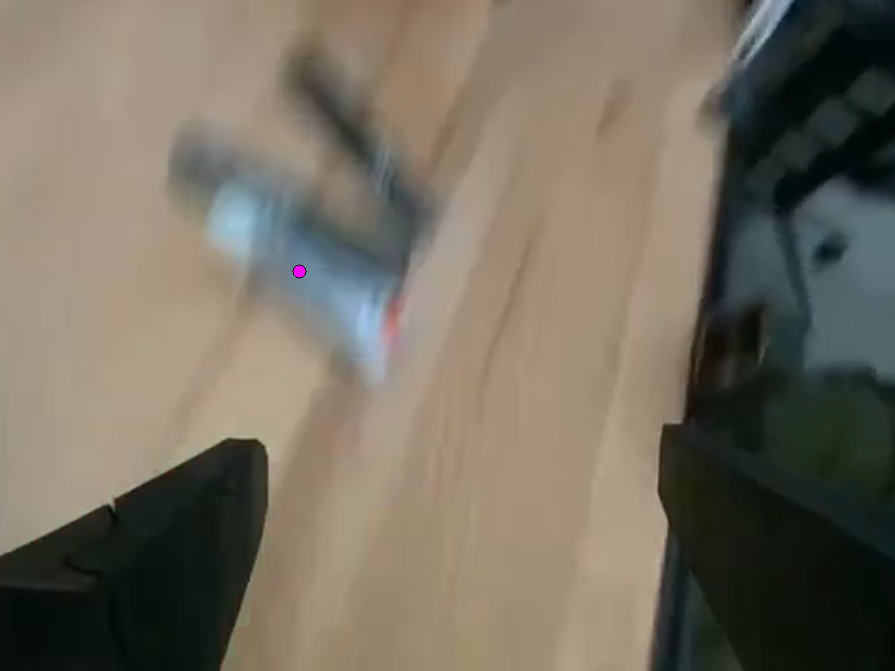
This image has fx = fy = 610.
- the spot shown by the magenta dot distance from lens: 28.9cm
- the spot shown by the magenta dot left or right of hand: Left
